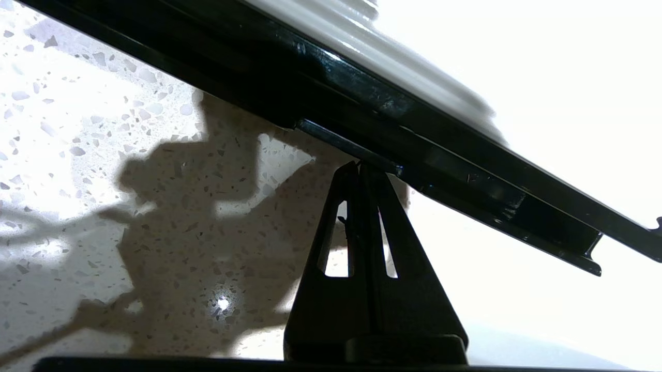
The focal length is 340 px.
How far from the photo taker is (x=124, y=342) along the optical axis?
0.164 m

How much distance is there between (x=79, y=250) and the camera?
0.146 m

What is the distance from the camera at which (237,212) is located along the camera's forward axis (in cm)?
15.5

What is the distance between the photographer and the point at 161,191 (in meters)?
0.146

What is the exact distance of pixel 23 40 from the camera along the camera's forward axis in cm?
12.0

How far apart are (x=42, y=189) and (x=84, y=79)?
0.049m

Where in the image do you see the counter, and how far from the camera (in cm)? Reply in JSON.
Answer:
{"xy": [78, 129], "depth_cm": 13.2}

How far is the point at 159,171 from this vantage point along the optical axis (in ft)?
0.470

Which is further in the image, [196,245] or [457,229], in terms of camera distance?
[457,229]

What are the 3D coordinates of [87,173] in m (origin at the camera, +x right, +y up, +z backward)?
(-0.100, 0.008, -0.138)

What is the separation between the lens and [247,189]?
0.153 m

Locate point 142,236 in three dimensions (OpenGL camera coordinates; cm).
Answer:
(-8.4, -2.0, -15.0)

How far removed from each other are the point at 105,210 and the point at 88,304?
48 millimetres

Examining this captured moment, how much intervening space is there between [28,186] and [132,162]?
0.041 metres

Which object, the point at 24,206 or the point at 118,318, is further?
the point at 118,318

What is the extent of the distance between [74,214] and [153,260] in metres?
0.037

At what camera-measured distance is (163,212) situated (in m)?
0.149

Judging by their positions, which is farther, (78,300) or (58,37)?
(78,300)
